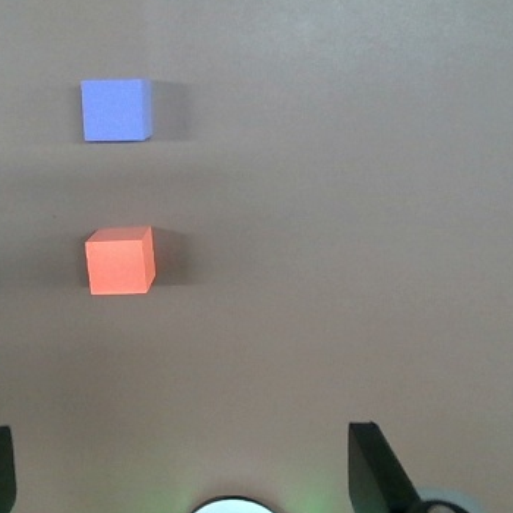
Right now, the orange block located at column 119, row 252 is 449 mm from the gripper tips.
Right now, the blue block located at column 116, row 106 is 448 mm from the gripper tips.
